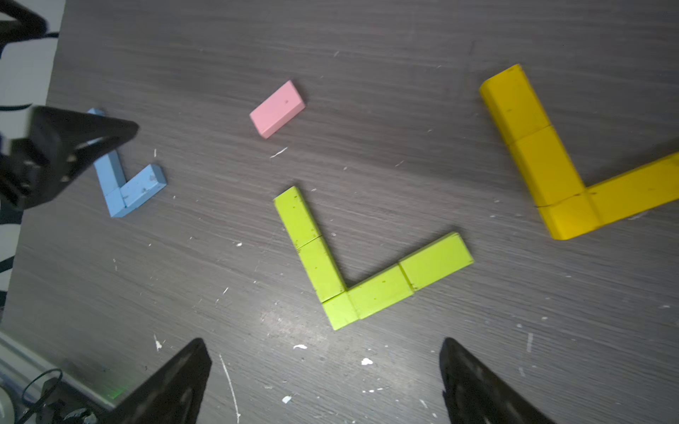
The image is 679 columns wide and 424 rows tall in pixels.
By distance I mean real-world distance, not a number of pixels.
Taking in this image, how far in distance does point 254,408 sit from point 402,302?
218 mm

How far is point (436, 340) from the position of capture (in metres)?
0.239

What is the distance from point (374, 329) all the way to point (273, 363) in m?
0.128

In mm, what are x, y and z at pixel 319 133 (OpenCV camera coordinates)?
(-11, -87, 277)

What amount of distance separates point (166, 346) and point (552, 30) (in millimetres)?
551

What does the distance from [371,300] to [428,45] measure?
25.4cm

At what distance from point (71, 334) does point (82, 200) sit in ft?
0.646

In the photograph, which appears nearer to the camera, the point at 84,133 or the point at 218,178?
the point at 84,133

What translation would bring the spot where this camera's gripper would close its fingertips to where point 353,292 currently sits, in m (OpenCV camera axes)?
(0.025, 0.025, 0.150)

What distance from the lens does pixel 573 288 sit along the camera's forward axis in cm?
21.2

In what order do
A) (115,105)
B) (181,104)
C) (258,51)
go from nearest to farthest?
1. (258,51)
2. (181,104)
3. (115,105)

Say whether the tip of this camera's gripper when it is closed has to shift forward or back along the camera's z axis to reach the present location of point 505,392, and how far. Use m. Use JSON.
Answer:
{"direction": "back", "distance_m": 0.030}

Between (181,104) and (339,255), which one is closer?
(339,255)

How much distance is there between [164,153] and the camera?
1.095 ft

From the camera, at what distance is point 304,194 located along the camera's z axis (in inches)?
10.98

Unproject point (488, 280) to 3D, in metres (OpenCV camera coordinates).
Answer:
(0.154, 0.060, 0.229)

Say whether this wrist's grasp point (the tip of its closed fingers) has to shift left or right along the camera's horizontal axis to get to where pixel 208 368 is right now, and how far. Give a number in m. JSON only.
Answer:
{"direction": "left", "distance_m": 0.049}

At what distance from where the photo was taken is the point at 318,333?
27.0 centimetres

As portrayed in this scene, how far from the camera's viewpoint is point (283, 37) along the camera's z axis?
0.959 ft

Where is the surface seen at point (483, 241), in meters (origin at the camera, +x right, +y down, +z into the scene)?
(0.151, 0.026, 0.231)

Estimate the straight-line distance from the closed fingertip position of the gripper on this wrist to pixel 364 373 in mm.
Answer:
199

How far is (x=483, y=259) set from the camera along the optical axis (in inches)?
9.08

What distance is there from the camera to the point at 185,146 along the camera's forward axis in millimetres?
325

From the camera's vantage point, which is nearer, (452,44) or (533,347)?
(533,347)

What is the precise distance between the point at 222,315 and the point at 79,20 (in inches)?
19.90

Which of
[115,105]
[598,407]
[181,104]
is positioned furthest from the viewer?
[115,105]

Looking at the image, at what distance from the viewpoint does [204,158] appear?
1.039 ft
